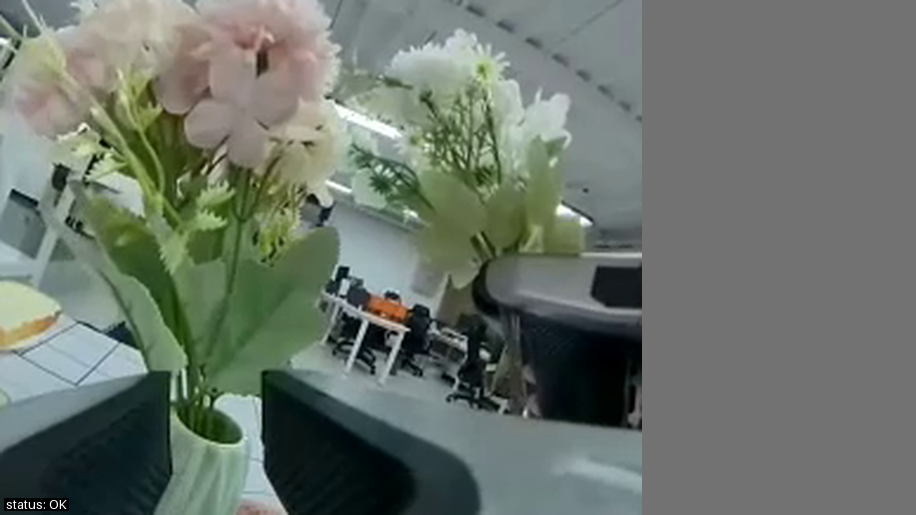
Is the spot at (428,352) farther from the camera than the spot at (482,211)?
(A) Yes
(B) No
A
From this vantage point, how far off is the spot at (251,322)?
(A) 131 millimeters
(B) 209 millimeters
A
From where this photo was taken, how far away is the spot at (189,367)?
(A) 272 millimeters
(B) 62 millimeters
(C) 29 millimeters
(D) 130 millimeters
D
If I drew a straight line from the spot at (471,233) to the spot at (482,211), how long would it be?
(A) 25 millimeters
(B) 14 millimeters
B
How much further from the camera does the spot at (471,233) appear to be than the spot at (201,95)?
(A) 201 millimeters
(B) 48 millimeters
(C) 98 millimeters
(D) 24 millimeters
C
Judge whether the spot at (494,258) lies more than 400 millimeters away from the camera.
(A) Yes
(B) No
B
